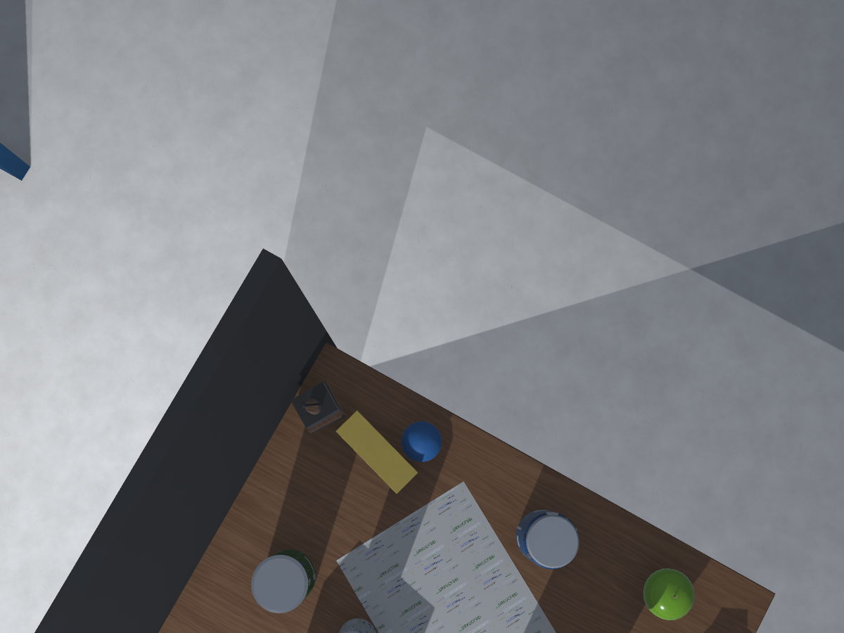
distance camera the cylinder seen at [313, 408]
(in m) Reply in plain English. -> Close to 1.4 m.
Judging by depth only, is point [517, 438] nearer to the viewer than the can seen at [283, 581]? -> No
what is distance of the jar seen at [547, 539] to the camera
(in m) Reply in plain English. -> That's 1.4 m.
How far are the jar seen at [547, 539] and the cylinder seen at [313, 408] from each other in m? Reply in plain English. -> Just about 0.3 m.
